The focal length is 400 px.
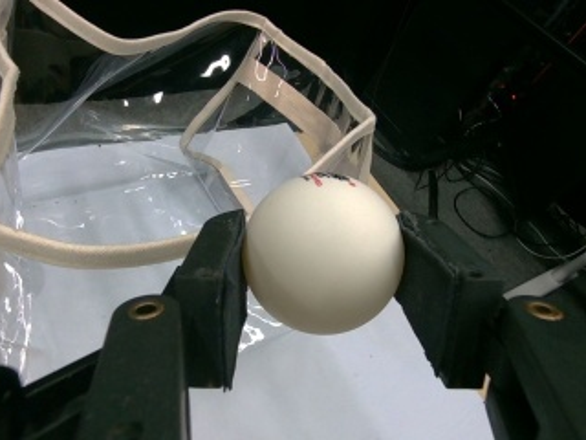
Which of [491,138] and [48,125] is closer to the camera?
[48,125]

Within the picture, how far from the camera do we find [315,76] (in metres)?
0.335

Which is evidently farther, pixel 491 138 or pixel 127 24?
pixel 491 138

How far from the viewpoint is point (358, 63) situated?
4.756ft

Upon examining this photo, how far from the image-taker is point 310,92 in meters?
0.347

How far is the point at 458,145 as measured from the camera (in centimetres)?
170.4

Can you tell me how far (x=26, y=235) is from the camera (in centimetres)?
11.7

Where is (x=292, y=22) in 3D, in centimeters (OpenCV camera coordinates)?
(-0.3, -67.0, 134.8)

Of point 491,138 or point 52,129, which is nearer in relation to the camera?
point 52,129

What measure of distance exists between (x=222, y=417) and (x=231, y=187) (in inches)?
9.03

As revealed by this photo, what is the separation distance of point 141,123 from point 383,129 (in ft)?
4.459

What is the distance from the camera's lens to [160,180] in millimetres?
420

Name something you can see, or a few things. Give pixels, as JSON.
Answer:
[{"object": "ball", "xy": [323, 253]}]

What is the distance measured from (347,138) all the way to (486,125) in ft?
5.846

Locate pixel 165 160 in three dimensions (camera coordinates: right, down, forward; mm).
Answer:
(-139, -65, 433)

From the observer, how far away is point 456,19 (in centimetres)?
127.4

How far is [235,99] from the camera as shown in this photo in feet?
1.253

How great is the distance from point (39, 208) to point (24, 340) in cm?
12.5
